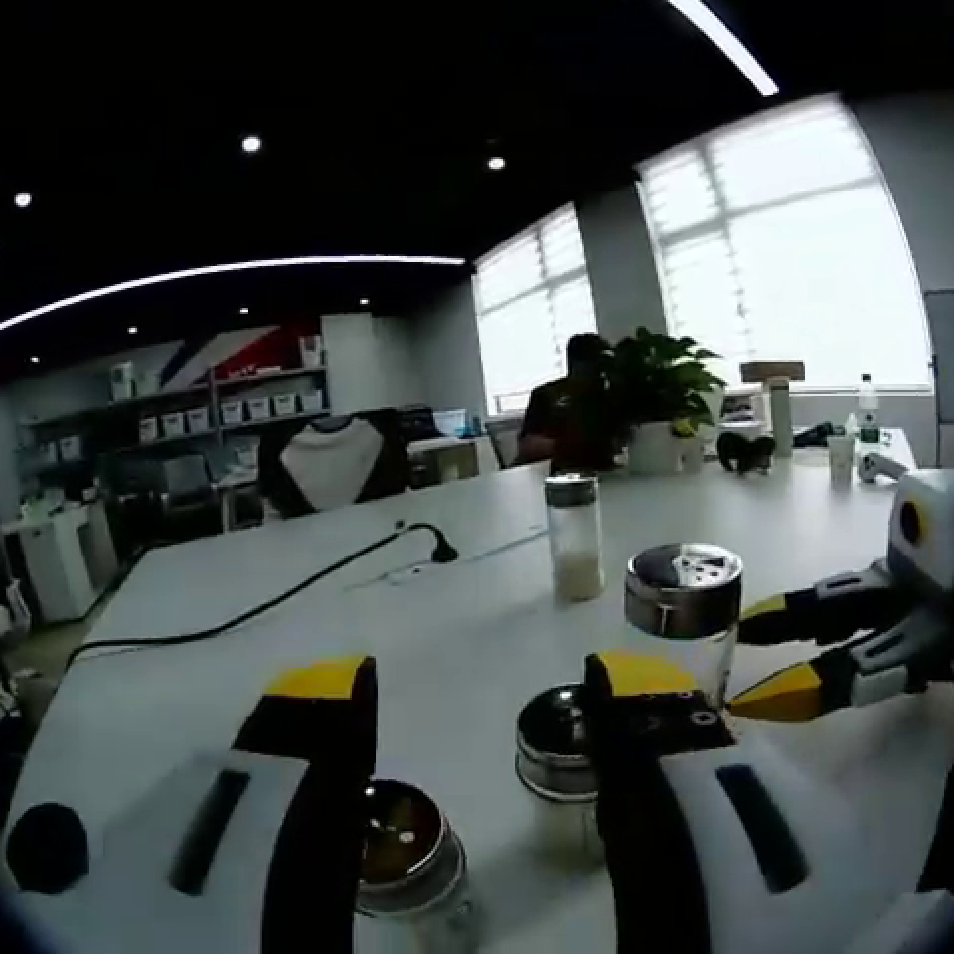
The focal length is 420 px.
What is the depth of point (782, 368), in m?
1.487
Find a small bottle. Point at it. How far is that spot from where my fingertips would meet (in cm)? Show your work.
Where the fingertips would meet: at (477, 636), depth ≈ 12.4 cm
Small bottle: at (575, 525), depth ≈ 39.4 cm
Forward = object depth − fingertip depth = 39.4 − 12.4 = 27.0 cm
Right of the fingertips ≈ 8.8 cm
Down from the fingertips ≈ -0.2 cm
Straight-line distance = √(forward² + right² + down²) = √(27.0² + 8.8² + (-0.2)²) = 28.4 cm
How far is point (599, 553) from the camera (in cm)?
40.7
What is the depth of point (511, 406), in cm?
422.3
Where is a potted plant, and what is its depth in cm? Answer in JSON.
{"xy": [662, 386], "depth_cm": 92.9}
